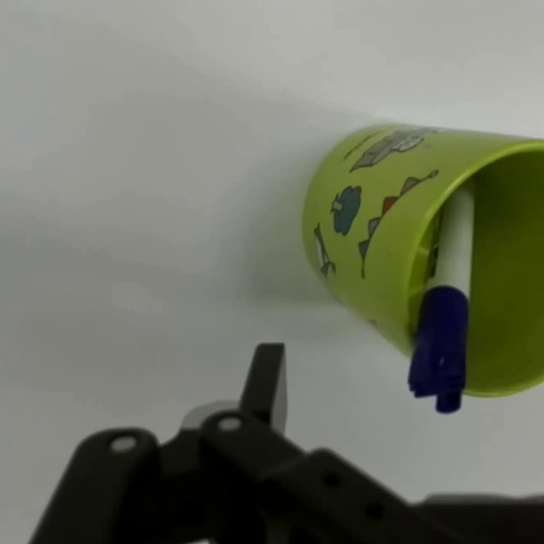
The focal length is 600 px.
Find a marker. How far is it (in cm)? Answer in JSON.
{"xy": [437, 360], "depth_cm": 16.6}
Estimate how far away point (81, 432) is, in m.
0.24
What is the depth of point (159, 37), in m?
0.21
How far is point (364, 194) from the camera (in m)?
0.20
